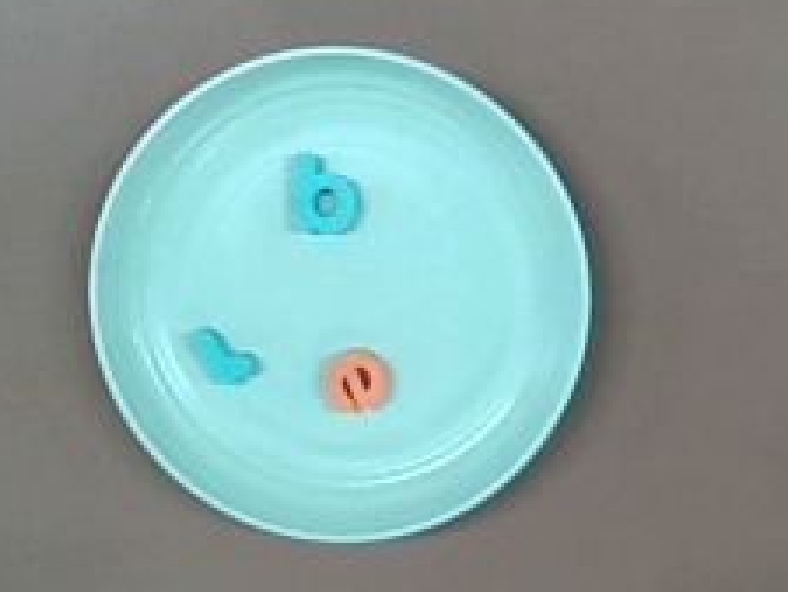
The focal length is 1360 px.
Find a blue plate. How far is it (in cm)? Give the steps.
Pixel: (341, 285)
Edge pixels: (92, 294), (590, 294)
Span in the image = 590 - 92 = 498 px
Actual span ≈ 19.8 cm
Distance = focal length × actual span / span in the image = 1360 × 19.8 / 498 = 54.1 cm
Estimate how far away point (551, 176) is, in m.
0.525
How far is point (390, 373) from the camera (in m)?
0.558
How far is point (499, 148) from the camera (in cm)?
53.3
